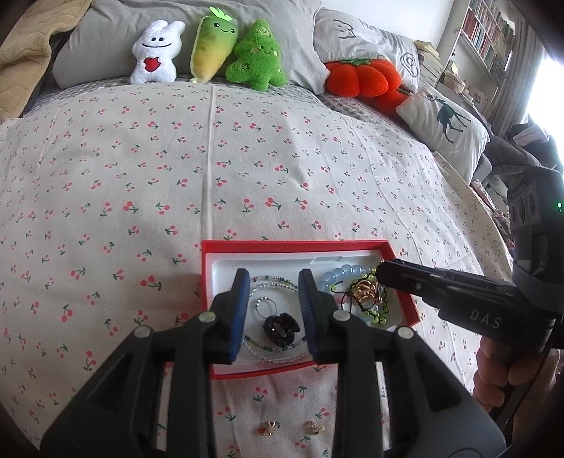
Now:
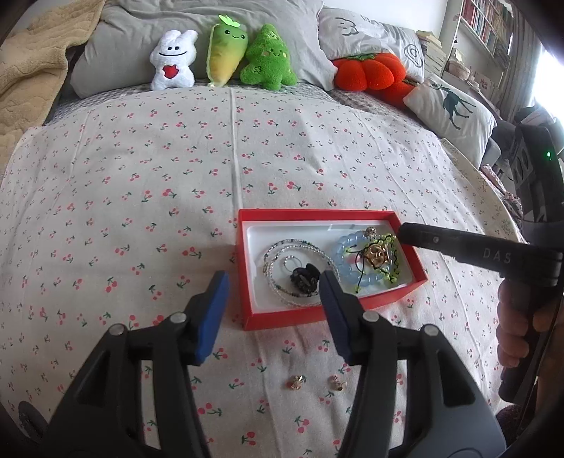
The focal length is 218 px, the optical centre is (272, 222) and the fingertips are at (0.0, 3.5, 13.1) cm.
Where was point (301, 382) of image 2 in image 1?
[275, 428]
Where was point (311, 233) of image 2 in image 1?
[290, 266]
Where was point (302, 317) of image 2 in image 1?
[276, 369]
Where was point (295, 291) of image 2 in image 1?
[268, 344]
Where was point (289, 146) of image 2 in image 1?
[272, 154]
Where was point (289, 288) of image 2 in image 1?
[261, 339]
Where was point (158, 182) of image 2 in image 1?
[120, 193]
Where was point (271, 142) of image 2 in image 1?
[251, 148]
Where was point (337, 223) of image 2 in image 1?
[322, 256]
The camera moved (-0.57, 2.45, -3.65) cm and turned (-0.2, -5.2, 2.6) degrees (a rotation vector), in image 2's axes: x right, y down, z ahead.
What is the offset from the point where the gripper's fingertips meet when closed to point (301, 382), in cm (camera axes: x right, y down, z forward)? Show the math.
Match in image 1: (275, 428)
Lens distortion: too large to triangulate
Estimated depth ~ 14.8 cm
Right of the camera ~ 2.5 cm
Down from the camera ~ 13.7 cm
From the fingertips = (right, down, depth) - fingertips = (2.5, 13.7, 14.8) - (0.0, 3.5, 13.1) = (2.5, 10.2, 1.7) cm
Would closing now pinch that exact spot? no
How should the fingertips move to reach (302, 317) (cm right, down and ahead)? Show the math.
Match in image 1: (276, 369)
Lens distortion: too large to triangulate
Estimated depth ~ 16.1 cm
Right of the camera ~ 2.4 cm
Down from the camera ~ 7.7 cm
From the fingertips = (right, down, depth) - fingertips = (2.4, 7.7, 16.1) - (0.0, 3.5, 13.1) = (2.4, 4.2, 3.0) cm
Would closing now pinch that exact spot? no
